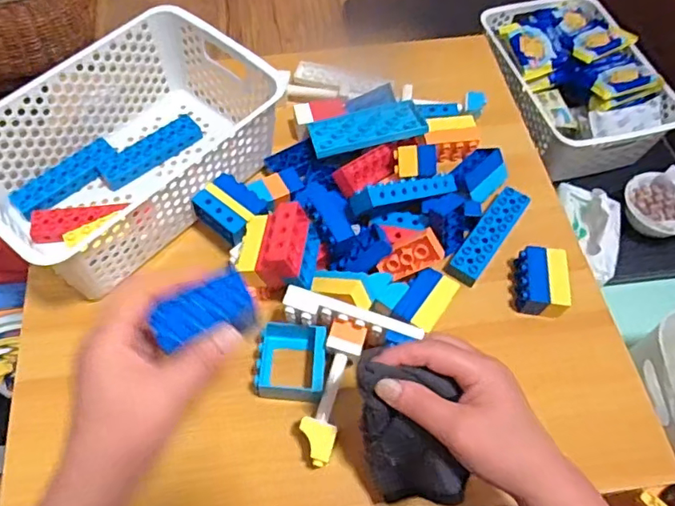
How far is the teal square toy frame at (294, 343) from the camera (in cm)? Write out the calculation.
Edge pixels: (289, 323), (289, 400)
Real size ≈ 7.2 cm
Apparent size = 400 - 323 = 77 px
Focal length ≈ 540 px
Distance from the camera = focal length × real size / apparent size = 540 × 7.2 / 77 = 50.5 cm
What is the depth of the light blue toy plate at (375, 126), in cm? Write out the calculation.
Edge pixels: (310, 142), (421, 115)
Real size ≈ 13.0 cm
Apparent size = √((421 - 310)² + (142 - 115)²) = 114 px
Distance from the camera = focal length × real size / apparent size = 540 × 13.0 / 114 = 61.6 cm
